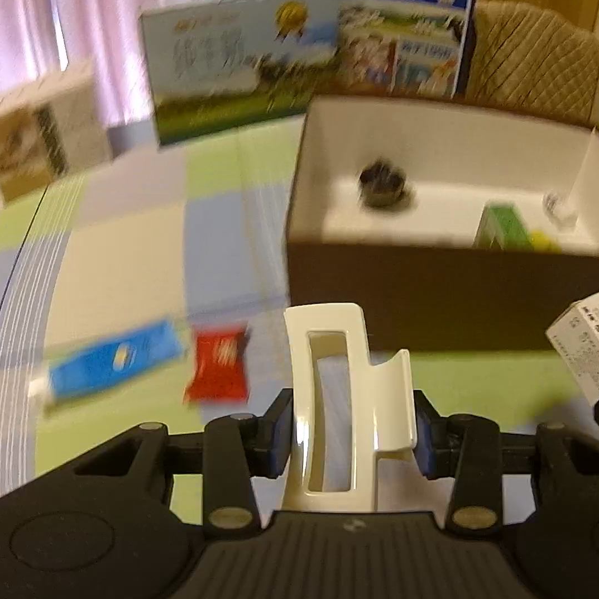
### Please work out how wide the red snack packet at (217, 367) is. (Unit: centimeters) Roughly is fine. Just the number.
4

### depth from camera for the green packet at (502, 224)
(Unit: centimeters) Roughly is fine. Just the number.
35

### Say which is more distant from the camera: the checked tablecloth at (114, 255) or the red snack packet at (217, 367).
checked tablecloth

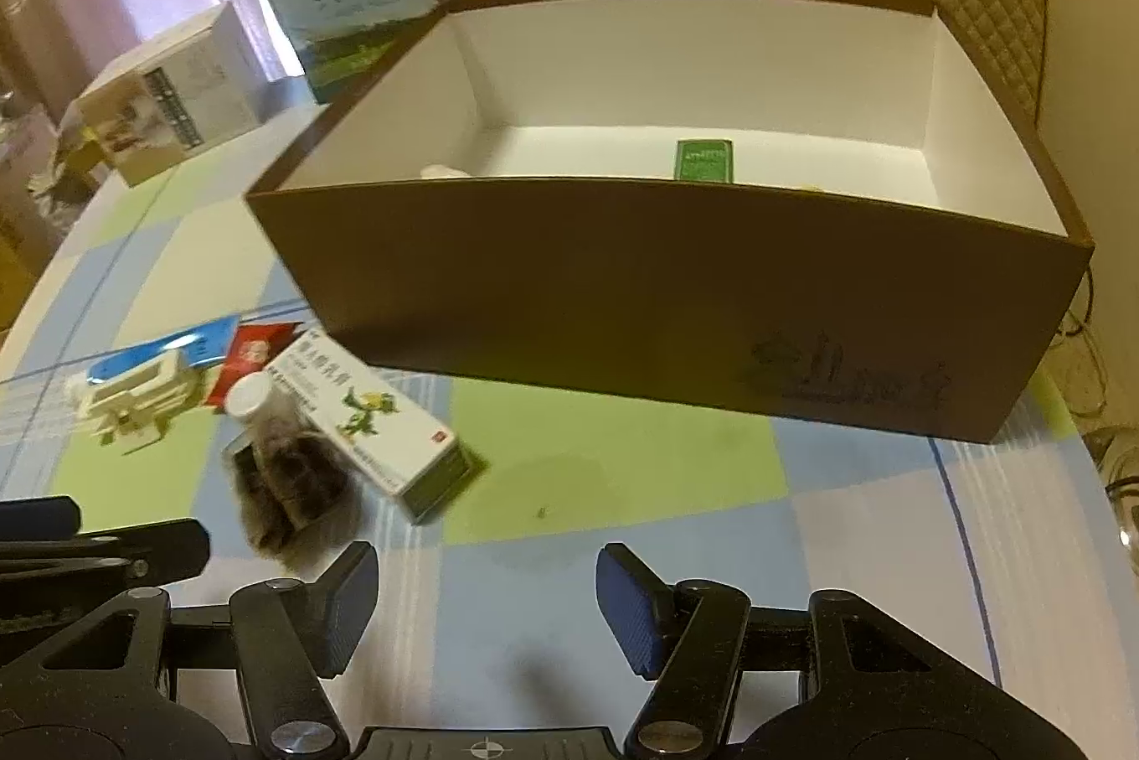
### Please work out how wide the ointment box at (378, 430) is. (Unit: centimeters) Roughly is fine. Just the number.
4

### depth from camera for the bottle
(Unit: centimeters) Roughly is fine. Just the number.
28

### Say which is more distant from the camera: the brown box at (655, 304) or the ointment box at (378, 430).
ointment box

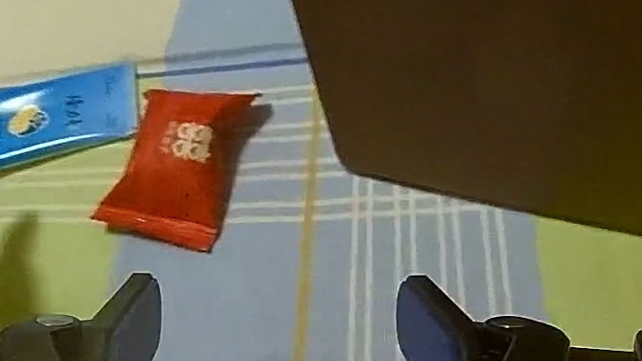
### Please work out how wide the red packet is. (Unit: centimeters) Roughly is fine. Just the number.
4

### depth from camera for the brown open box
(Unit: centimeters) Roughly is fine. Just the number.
15

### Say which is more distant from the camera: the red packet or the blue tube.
blue tube

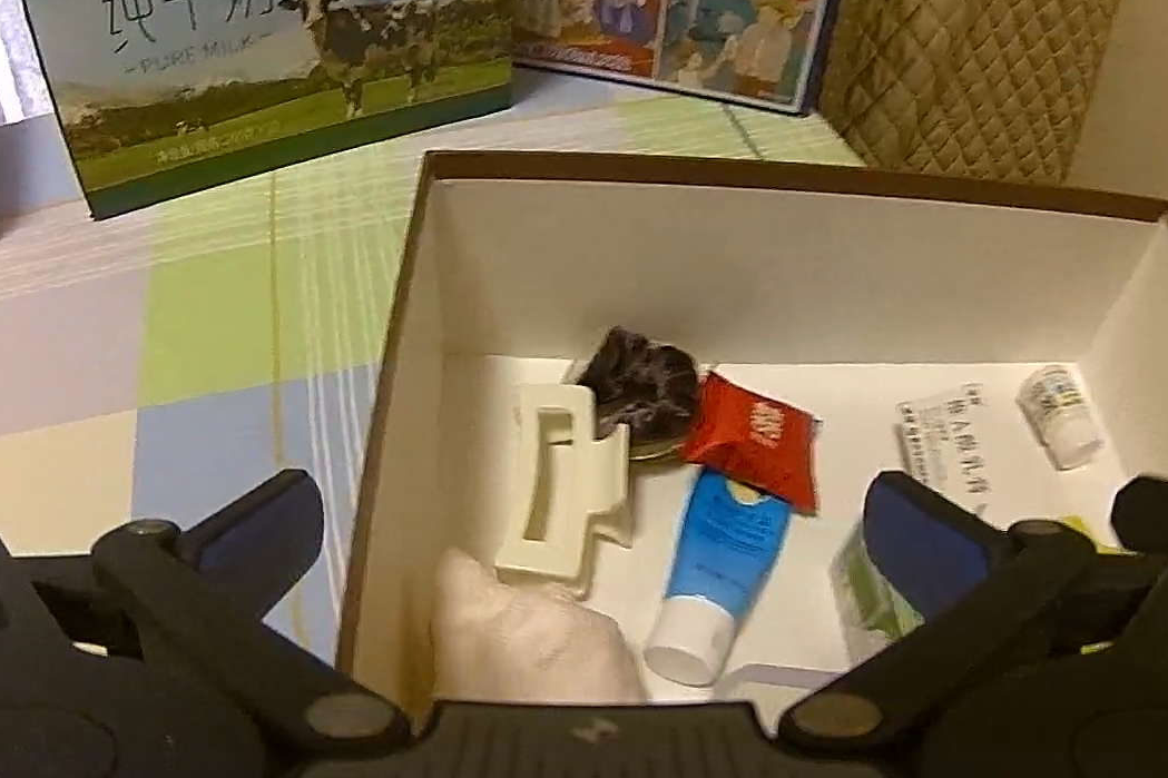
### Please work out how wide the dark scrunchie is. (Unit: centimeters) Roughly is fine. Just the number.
5

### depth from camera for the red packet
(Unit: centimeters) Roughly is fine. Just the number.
32

